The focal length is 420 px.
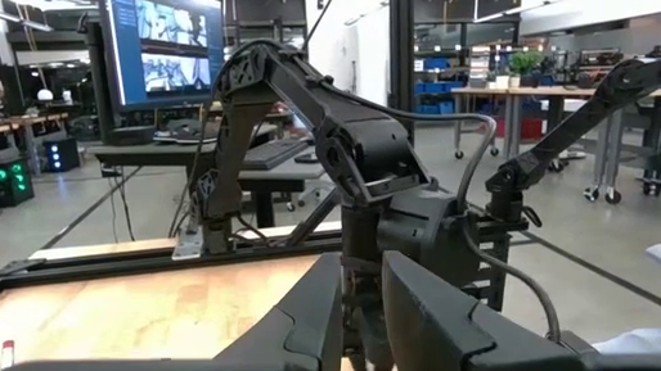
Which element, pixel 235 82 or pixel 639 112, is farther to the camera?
pixel 639 112

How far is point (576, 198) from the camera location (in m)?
3.736

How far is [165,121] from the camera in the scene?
1475mm

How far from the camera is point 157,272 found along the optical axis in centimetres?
72.7

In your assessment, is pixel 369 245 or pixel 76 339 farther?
pixel 76 339

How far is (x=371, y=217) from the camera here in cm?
35.7

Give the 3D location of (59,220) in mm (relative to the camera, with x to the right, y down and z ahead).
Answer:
(-2398, 308, 3583)

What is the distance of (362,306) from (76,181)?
218.05 inches

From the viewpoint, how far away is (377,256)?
1.176 ft

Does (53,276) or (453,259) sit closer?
(453,259)

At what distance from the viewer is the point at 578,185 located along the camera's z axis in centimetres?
414.4

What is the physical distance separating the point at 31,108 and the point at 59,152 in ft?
2.232

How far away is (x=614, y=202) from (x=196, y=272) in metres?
3.853

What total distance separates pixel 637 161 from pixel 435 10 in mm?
3185

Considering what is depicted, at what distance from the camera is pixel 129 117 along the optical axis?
1.371 metres

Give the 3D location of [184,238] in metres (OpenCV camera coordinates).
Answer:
(-0.293, 0.106, 0.825)

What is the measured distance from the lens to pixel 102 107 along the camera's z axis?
131.9 centimetres

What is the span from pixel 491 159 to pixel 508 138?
16.51 inches

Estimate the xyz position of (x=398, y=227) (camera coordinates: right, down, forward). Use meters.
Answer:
(0.055, 0.035, 0.343)

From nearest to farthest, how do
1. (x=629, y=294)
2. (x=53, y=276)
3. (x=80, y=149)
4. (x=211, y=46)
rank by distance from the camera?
(x=53, y=276) < (x=211, y=46) < (x=629, y=294) < (x=80, y=149)

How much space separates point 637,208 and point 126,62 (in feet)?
12.576

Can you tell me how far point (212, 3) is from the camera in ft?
5.378

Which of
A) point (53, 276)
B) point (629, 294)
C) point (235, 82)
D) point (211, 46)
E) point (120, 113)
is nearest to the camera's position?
point (235, 82)
